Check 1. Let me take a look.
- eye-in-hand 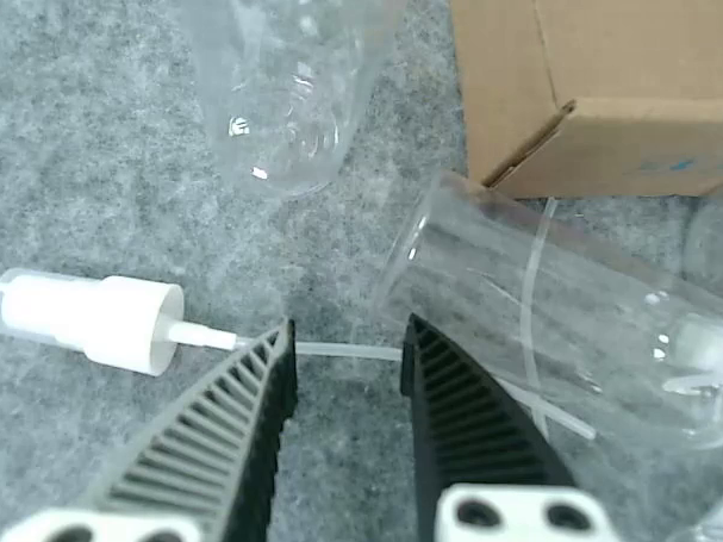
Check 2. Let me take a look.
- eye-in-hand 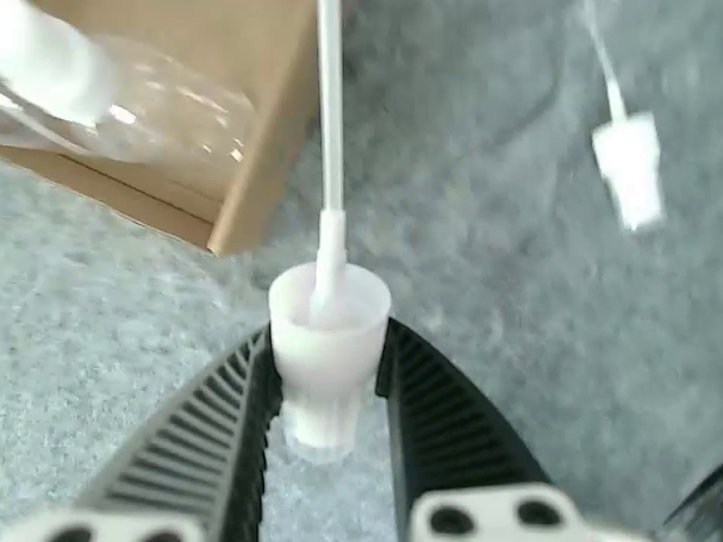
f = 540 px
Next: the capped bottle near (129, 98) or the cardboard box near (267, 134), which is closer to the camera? The cardboard box
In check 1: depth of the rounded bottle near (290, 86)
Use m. Approximately 0.177 m
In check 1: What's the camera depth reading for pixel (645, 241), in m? Approximately 0.185 m
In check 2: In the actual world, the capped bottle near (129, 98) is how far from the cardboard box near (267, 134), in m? Approximately 0.107 m
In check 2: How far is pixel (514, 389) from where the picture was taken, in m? Approximately 0.254 m
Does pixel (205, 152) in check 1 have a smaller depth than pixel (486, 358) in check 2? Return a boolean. True
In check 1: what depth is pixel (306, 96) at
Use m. Approximately 0.176 m
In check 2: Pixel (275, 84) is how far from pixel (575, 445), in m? Approximately 0.207 m
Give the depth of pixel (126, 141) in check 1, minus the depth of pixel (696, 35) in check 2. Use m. -0.058 m
